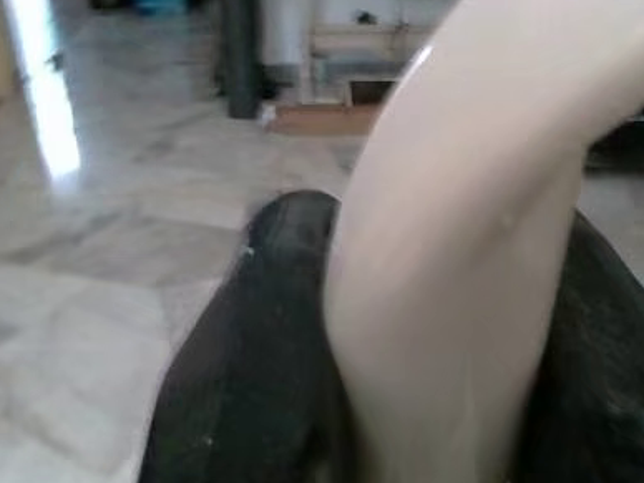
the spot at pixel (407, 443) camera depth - 6.6 centimeters
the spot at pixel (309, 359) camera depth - 6.0 centimeters
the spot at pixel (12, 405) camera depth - 116.0 centimeters
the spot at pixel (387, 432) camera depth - 6.5 centimeters
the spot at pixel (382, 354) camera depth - 5.9 centimeters
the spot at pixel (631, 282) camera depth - 6.9 centimeters
